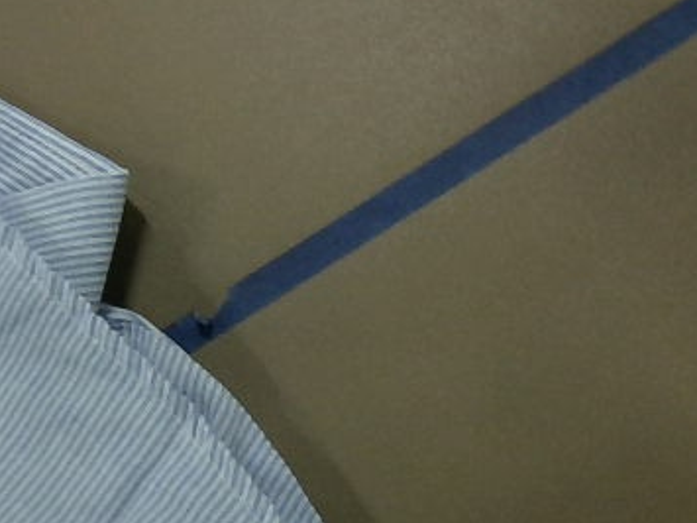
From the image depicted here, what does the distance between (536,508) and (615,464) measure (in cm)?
2.0

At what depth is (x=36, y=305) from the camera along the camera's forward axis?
0.758 ft

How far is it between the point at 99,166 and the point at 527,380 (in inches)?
4.92

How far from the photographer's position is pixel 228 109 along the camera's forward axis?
0.25 meters

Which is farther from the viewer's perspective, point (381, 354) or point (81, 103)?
point (81, 103)

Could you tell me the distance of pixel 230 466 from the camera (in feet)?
0.67

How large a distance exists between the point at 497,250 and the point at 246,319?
0.07 m

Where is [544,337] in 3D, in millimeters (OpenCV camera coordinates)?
(47, 18, 221)

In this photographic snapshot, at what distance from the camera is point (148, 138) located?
0.26m

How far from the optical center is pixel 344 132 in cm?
24.4

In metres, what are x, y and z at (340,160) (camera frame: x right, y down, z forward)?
(-0.002, -0.026, 0.242)

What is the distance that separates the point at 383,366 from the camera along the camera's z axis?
225mm

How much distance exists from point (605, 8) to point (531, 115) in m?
0.03

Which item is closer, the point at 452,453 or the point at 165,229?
the point at 452,453

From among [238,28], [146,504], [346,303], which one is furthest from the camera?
[238,28]

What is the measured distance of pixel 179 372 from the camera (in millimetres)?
221

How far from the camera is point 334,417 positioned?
223 mm

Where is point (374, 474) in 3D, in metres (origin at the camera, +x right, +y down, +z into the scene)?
(0.006, 0.052, 0.217)

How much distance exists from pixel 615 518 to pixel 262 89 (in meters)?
0.14

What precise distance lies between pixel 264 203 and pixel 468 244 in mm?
55

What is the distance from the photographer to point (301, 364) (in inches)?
8.97

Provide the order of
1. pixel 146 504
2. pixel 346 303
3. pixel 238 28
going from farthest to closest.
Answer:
1. pixel 238 28
2. pixel 346 303
3. pixel 146 504
